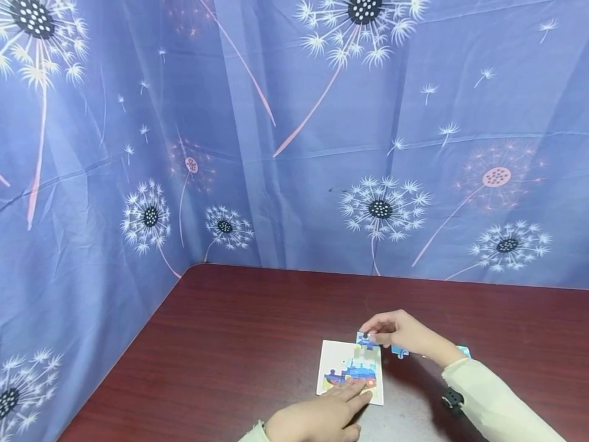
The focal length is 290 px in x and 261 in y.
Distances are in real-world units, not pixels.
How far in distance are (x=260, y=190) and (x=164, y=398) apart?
46.3cm

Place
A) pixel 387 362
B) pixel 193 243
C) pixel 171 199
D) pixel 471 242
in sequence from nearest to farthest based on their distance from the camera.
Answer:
pixel 387 362
pixel 471 242
pixel 171 199
pixel 193 243

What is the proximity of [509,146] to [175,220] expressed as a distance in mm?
712

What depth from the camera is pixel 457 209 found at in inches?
22.94

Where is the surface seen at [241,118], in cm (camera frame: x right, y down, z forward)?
(-9.8, -21.1, 53.6)

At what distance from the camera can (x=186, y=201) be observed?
73.7 centimetres

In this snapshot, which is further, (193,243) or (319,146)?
(193,243)

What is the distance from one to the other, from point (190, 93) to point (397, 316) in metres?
0.59

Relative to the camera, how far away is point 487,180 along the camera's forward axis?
0.54m

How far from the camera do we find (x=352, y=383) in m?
0.50

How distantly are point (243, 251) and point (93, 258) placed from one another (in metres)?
0.35

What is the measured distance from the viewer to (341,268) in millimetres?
753

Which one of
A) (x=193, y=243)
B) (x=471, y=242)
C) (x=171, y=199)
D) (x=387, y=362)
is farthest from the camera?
(x=193, y=243)

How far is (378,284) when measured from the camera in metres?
0.72

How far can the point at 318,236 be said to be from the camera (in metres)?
0.69

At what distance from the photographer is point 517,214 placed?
0.56 metres

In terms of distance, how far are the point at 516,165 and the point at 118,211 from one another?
705mm

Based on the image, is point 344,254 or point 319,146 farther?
point 344,254

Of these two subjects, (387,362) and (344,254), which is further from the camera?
(344,254)

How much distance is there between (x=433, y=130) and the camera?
494 mm

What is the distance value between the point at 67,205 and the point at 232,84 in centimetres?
33.7

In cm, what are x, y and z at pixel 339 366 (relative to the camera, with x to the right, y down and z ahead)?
(8.2, 29.5, 53.3)

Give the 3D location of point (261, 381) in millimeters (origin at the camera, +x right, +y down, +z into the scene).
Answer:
(-60, 319, 522)
